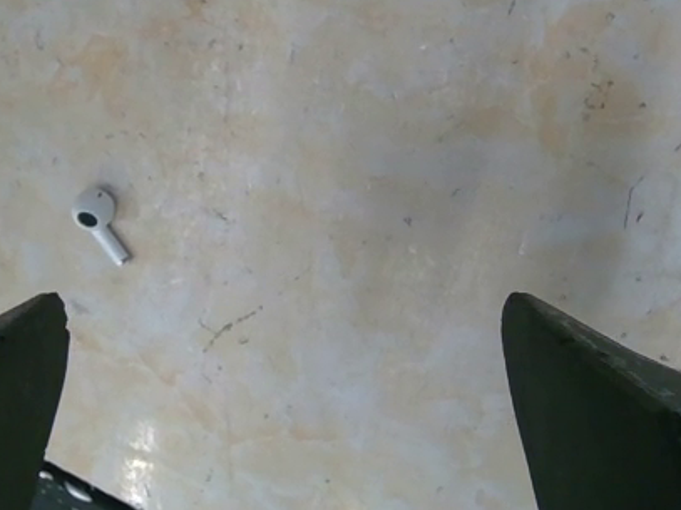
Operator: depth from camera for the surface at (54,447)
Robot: approximately 31.6 cm
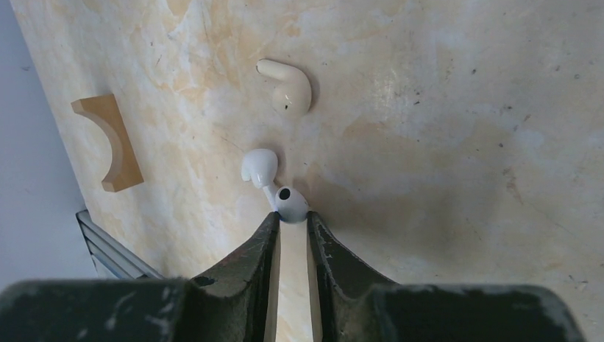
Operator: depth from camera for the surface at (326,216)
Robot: approximately 14.5 cm
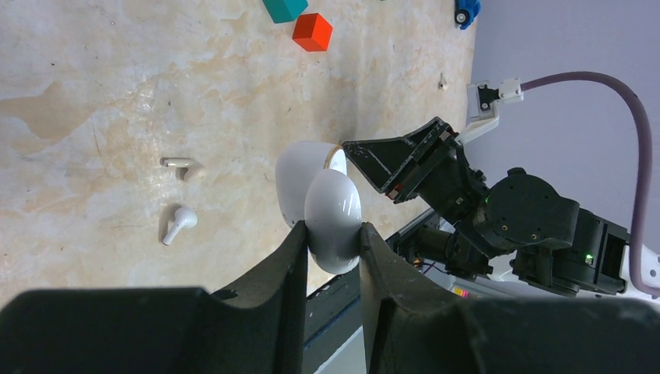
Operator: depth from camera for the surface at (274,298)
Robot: approximately 7.0 cm
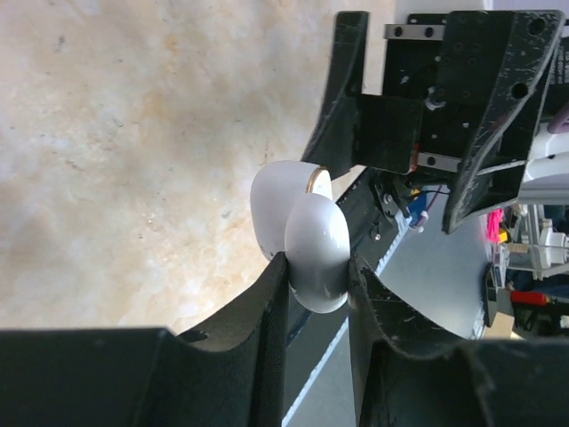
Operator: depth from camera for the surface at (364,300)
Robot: approximately 9.6 cm
